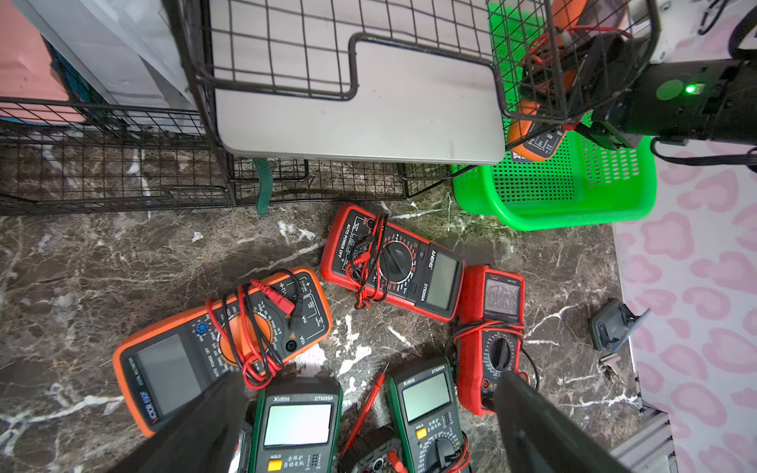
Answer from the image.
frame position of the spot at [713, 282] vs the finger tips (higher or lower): Higher.
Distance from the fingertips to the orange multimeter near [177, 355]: 8.2 inches.
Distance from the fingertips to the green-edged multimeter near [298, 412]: 8.7 inches.
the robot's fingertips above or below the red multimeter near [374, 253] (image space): Below.
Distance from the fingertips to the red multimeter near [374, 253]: 8.3 inches.
